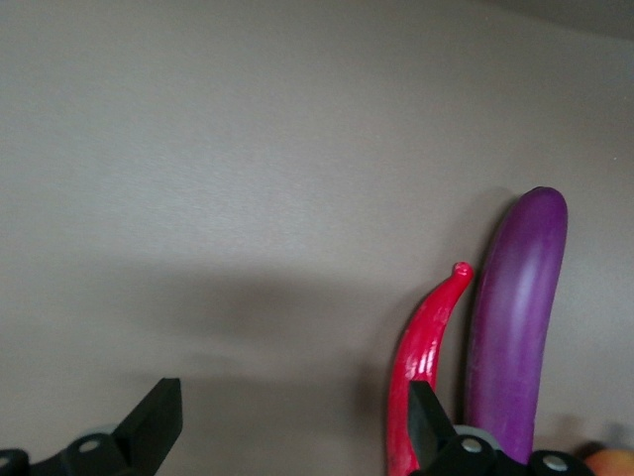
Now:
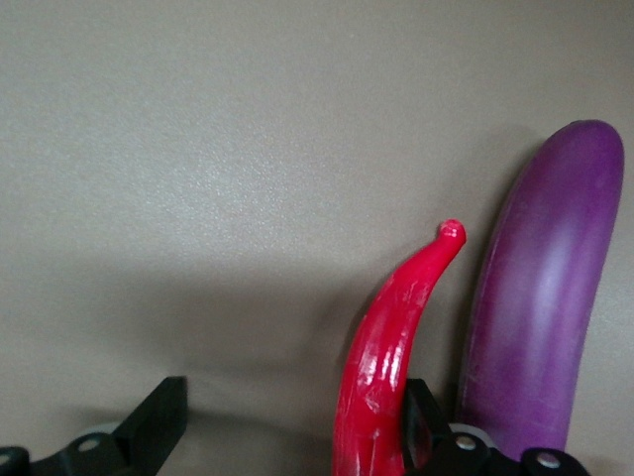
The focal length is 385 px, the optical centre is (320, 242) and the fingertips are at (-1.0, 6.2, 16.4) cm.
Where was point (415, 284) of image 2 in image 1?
[440, 308]
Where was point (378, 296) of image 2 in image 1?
[416, 317]
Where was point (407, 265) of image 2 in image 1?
[433, 295]
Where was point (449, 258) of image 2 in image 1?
[461, 290]
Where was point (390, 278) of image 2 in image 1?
[423, 305]
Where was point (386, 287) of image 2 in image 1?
[421, 311]
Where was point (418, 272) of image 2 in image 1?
[441, 300]
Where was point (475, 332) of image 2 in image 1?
[474, 337]
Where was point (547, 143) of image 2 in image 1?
[516, 205]
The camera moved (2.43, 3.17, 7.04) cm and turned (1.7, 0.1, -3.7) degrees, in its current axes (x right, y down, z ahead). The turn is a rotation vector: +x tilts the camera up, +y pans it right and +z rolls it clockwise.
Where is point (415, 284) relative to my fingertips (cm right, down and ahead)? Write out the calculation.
Same point in image 1: (440, 308)
Lens distortion: small
With the camera's turn undone = (440, 308) rotated by (-1.7, -0.1, 3.7) degrees = (435, 327)
Parallax in y = 327 - 284 = 43 px
Pixels from centre = 327 - 242 = 85 px
Depth = (focal length * move down - pixels from centre * move ahead) / parallax = (385 * 3.17 - 85 * 7.04) / 43 = (1220.45 - 598.4) / 43 = 622.05 / 43 = 14.5 cm
Right of the camera = (x - centre x) * depth / focal length = (415 - 320) * 14.5 / 385 = 3.6 cm
Down from the camera = (y - centre y) * depth / focal length = (284 - 242) * 14.5 / 385 = 1.6 cm
Offset = (right, down, depth) - fingertips = (3.6, 1.6, 14.5) - (-1.0, 6.2, 16.4) = (4.6, -4.6, -1.9) cm
Would closing now pinch that exact spot? no
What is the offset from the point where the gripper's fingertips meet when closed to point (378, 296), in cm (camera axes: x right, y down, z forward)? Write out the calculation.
Same point in image 1: (416, 317)
Lens distortion: small
With the camera's turn undone = (416, 317) rotated by (-1.7, -0.1, 3.7) degrees = (410, 335)
Parallax in y = 335 - 296 = 39 px
Pixels from centre = 335 - 242 = 93 px
Depth = (focal length * move down - pixels from centre * move ahead) / parallax = (385 * 3.17 - 93 * 7.04) / 39 = (1220.45 - 654.72) / 39 = 565.73 / 39 = 14.5 cm
Right of the camera = (x - centre x) * depth / focal length = (378 - 320) * 14.5 / 385 = 2.2 cm
Down from the camera = (y - centre y) * depth / focal length = (296 - 242) * 14.5 / 385 = 2.0 cm
Offset = (right, down, depth) - fingertips = (2.2, 2.0, 14.5) - (-1.0, 6.2, 16.4) = (3.2, -4.2, -1.9) cm
Would closing now pinch that exact spot? no
